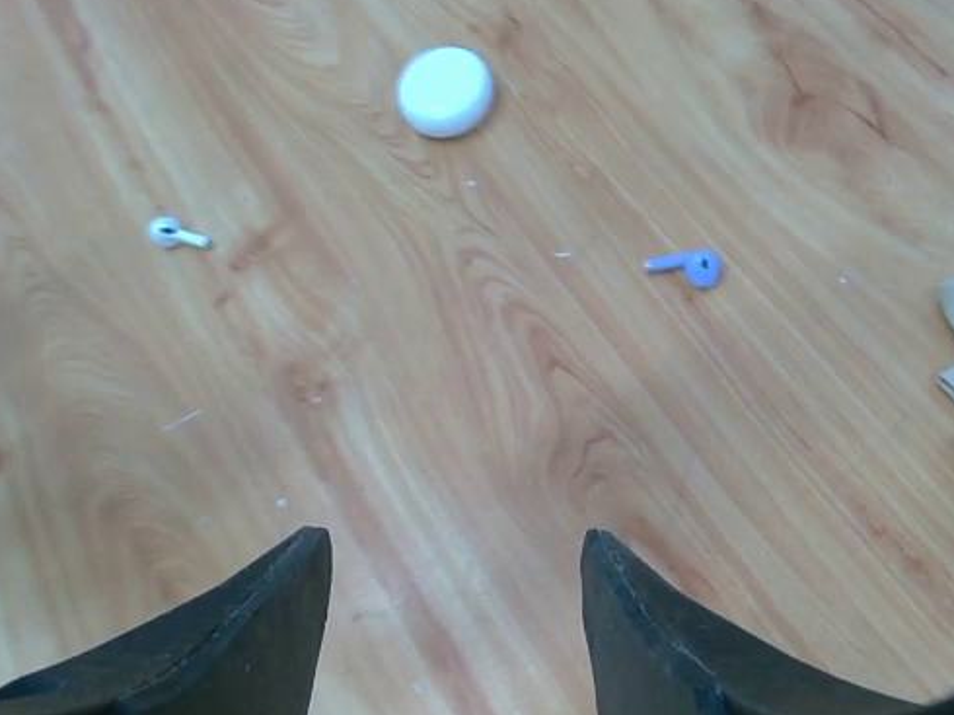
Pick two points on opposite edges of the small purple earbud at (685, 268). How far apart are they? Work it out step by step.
True size ≈ 3.3 cm
Endpoints: (645, 268), (721, 268)
Size in pixels = 721 - 645 = 76 px
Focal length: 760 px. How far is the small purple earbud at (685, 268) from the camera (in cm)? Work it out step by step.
Depth = focal length * true size / size in pixels = 760 * 3.3 / 76 = 33.0 cm
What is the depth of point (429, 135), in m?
0.393
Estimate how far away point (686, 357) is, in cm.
33.4
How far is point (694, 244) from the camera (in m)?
0.351
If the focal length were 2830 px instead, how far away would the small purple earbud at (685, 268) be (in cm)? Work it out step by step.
Depth = focal length * true size / size in pixels = 2830 * 3.3 / 76 = 122.9 cm
